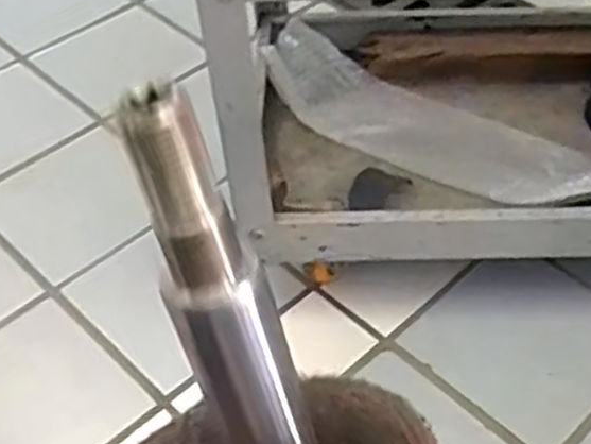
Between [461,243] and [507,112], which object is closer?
[461,243]

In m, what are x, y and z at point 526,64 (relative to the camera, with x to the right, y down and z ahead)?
(0.295, -0.201, 1.063)

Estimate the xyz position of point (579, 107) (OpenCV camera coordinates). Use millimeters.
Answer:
(347, -139, 1011)

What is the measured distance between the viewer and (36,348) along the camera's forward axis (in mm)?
937

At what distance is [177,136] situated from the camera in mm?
151

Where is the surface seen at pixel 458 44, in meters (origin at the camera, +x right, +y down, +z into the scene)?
(0.210, -0.228, 1.072)

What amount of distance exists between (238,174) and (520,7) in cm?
48.6

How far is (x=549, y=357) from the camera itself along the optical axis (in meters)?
0.881

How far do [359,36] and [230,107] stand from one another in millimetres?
402

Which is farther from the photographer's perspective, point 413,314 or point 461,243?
point 413,314

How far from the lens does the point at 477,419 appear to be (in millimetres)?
823

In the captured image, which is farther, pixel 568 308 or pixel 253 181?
pixel 568 308

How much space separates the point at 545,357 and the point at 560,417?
0.070 m

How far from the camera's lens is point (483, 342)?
0.898 m

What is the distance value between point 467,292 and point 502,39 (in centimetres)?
34.9

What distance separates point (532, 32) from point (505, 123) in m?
0.152

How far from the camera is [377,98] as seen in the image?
1.038m

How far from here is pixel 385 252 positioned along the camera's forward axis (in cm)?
83.7

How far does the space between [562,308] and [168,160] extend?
837 mm

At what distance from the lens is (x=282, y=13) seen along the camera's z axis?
1065 mm

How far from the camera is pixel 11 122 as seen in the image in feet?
3.917

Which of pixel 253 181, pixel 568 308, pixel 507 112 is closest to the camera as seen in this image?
pixel 253 181

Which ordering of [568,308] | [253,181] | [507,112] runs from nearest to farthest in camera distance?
[253,181] < [568,308] < [507,112]
